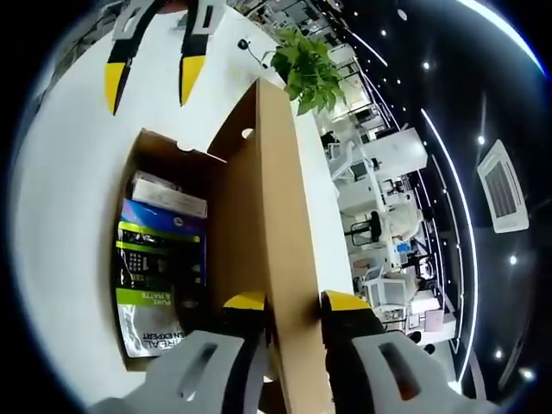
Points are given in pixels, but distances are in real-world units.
[INFO] distance from the spot at column 322, row 263 to the spot at column 386, row 173: 451 cm
[INFO] distance from the spot at column 190, row 219 to the spot at column 297, row 97: 56 cm
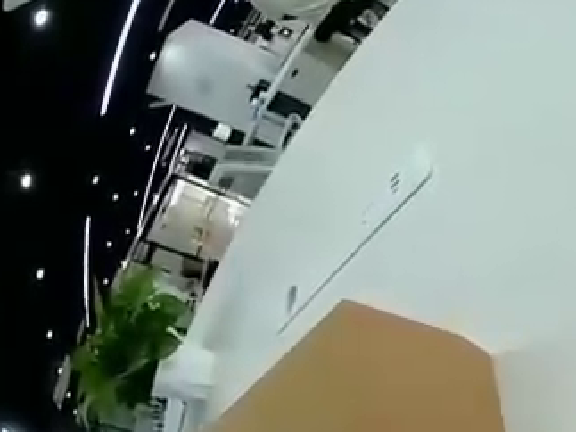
[INFO] distance from the spot at column 193, row 216 to the spot at column 325, row 113: 440 cm
[INFO] distance from the spot at column 200, row 218 to the spot at column 551, row 229: 495 cm
